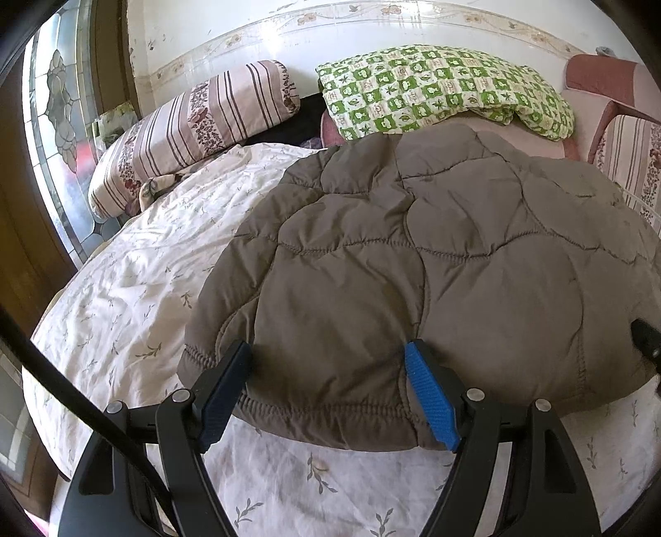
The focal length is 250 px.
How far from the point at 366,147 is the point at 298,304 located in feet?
0.636

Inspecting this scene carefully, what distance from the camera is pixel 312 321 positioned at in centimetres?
11.9

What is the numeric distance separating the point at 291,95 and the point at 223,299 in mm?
655

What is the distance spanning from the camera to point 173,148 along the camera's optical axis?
0.550 meters

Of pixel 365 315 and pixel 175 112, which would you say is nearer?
pixel 365 315

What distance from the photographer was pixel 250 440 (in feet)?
0.420

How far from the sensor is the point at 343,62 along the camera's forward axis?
52.2 centimetres

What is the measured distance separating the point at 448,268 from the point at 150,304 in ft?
0.914

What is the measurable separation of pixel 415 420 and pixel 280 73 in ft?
2.522

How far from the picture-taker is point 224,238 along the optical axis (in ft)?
1.100

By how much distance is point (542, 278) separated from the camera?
9.8 cm

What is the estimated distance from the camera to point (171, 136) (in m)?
0.529

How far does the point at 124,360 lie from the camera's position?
158mm

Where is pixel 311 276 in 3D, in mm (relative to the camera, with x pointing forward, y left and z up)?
(138, 10, 0)

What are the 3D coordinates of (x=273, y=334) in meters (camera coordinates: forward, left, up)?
(0.117, 0.027, -0.028)

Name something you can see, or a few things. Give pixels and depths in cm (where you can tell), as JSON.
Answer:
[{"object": "puffy grey-brown quilted jacket", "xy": [454, 247], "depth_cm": 13.1}, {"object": "white leaf-print sheet", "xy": [144, 269], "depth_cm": 31.1}, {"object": "glass door", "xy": [57, 123]}, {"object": "striped pillow", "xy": [186, 132], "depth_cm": 53.6}, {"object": "green checked blanket", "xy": [446, 91], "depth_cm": 41.2}]

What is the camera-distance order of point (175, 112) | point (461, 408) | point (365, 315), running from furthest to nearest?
point (175, 112) → point (365, 315) → point (461, 408)

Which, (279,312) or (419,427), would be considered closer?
(419,427)
